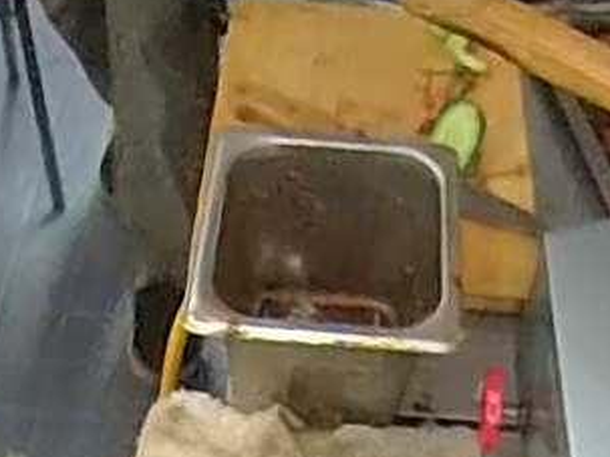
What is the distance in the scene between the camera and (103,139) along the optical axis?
1809 mm

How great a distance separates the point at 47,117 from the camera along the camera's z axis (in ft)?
6.029

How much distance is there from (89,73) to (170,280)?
342 mm

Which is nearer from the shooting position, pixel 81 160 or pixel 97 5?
pixel 97 5

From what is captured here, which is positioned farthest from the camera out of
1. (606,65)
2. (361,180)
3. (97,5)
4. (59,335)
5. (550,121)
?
(59,335)

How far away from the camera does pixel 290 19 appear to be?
1.035 metres

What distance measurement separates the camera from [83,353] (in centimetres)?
167.6

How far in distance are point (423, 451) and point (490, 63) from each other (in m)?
0.374

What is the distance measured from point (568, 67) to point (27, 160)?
148.1 cm

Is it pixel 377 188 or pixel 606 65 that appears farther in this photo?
pixel 377 188

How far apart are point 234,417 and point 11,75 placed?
3.980ft

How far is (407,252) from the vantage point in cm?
79.7

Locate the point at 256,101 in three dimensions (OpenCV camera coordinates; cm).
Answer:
(-3.8, -9.9, 93.3)

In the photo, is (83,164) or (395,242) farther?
(83,164)

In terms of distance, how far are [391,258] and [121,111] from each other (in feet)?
2.994

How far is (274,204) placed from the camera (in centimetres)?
79.5

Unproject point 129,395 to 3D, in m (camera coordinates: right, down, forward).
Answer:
(-0.239, 0.228, 1.631)

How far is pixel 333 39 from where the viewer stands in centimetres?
102.1

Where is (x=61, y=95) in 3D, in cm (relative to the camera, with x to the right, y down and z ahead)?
(-36.6, -20.0, 179.8)

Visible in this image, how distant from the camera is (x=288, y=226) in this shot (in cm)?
80.5

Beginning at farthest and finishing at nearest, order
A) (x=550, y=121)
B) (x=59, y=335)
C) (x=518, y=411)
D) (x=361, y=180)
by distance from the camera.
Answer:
(x=59, y=335)
(x=550, y=121)
(x=361, y=180)
(x=518, y=411)

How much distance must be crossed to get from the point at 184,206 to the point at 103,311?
186 mm

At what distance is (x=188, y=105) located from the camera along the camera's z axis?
59.01 inches
